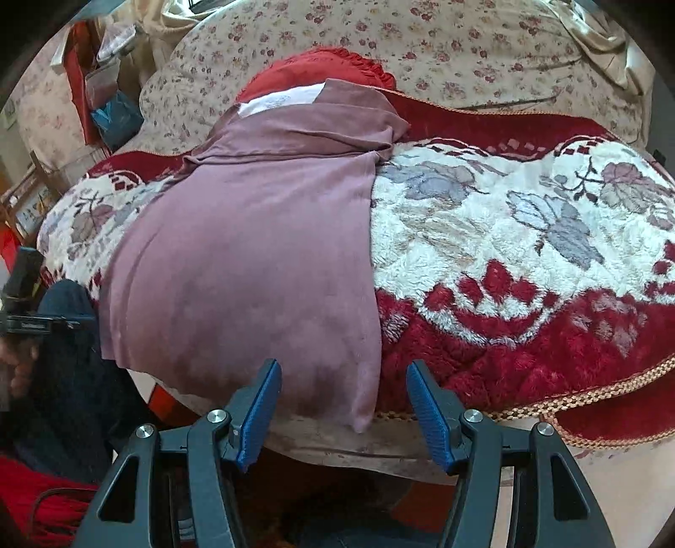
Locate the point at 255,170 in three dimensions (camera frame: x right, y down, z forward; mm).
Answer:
(-116, -175, 315)

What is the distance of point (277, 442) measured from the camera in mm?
202

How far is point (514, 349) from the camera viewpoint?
143 mm

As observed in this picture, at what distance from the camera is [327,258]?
0.199 meters

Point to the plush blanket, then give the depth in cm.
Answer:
(527, 252), 18.1 cm

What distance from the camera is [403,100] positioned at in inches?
14.02

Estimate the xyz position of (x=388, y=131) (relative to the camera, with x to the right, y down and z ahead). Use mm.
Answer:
(73, -248, 329)

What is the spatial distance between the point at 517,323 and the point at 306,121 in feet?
1.296

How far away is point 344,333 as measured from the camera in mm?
162

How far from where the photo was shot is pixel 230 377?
0.179 meters

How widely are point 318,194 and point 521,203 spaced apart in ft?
0.745

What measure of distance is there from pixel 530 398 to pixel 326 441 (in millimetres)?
156

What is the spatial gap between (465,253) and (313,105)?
351mm

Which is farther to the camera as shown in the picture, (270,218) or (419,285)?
(270,218)

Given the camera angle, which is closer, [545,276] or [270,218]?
[545,276]

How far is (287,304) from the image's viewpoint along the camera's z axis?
0.181m

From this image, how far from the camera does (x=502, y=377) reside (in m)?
0.139

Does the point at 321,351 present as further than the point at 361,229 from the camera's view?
No
